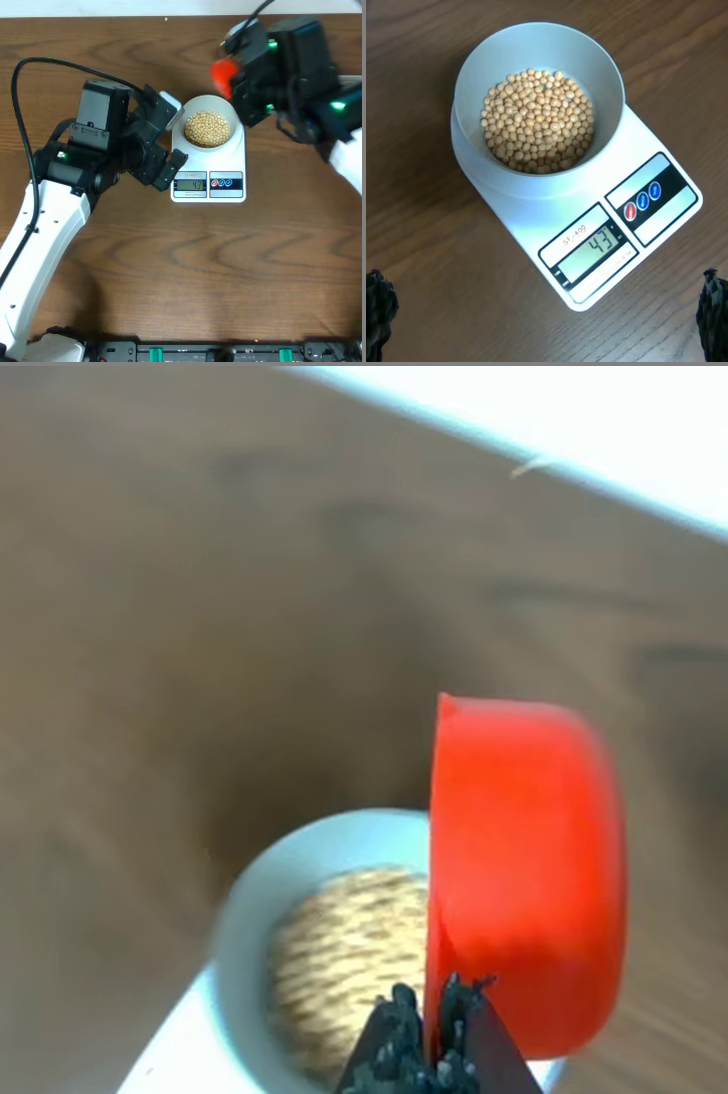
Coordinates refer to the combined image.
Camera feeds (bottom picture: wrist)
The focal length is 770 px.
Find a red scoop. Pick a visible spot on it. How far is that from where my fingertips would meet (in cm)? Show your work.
Where the fingertips would meet: at (408, 1069), depth ~ 9.5 cm
Red scoop: at (526, 878), depth ~ 10.9 cm
Ahead = object depth - fingertip depth = 10.9 - 9.5 = 1.4 cm
Right of the fingertips ~ 1.7 cm
Down from the fingertips ~ -2.2 cm
Distance = sqrt(ahead**2 + right**2 + down**2) = sqrt(1.4**2 + 1.7**2 + (-2.2)**2) = 3.1 cm
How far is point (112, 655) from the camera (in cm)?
44.1
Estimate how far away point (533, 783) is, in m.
0.115
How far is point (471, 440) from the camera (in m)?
0.485
